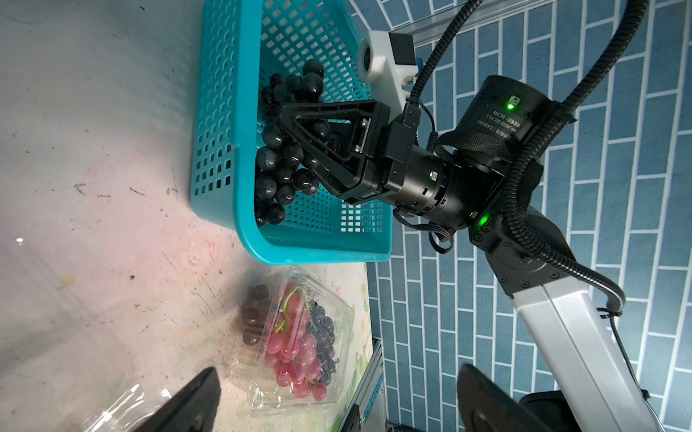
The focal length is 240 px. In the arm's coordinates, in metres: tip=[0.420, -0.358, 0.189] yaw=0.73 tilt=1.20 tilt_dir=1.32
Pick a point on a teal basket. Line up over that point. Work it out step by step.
Teal basket: pixel (299, 29)
Where the gripper would land: (115, 316)
Error right in the picture ≈ 0.124 m
Error up in the picture ≈ 0.274 m
Picture right, in the arm's axes = (cos(yaw), sin(yaw)) = (cos(0.73), sin(0.73)) = (0.745, 0.667)
Picture up, in the arm's axes = (-sin(yaw), cos(yaw)) = (-0.667, 0.745)
Move = error right × picture right + error up × picture up = 0.124 × (0.745, 0.667) + 0.274 × (-0.667, 0.745) = (-0.090, 0.287) m
Target = tip + move = (0.420, -0.358) + (-0.090, 0.287) = (0.330, -0.071) m
Distance to move = √((-0.090)² + 0.287²) = 0.301 m
Lined up before the move (within 0.02 m)? 0.301 ≥ 0.02, so no
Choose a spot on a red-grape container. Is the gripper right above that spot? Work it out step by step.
Red-grape container: pixel (294, 350)
Where the gripper would land: (115, 316)
Error right in the picture ≈ 0.120 m
Error up in the picture ≈ -0.052 m
Picture right, in the arm's axes = (cos(yaw), sin(yaw)) = (cos(0.73), sin(0.73)) = (0.745, 0.667)
Picture up, in the arm's axes = (-sin(yaw), cos(yaw)) = (-0.667, 0.745)
Move = error right × picture right + error up × picture up = 0.120 × (0.745, 0.667) + (-0.052) × (-0.667, 0.745) = (0.124, 0.041) m
Target = tip + move = (0.420, -0.358) + (0.124, 0.041) = (0.544, -0.317) m
Distance to move = √(0.124² + 0.041²) = 0.131 m
Lined up (within 0.02 m)? 0.131 ≥ 0.02, so no
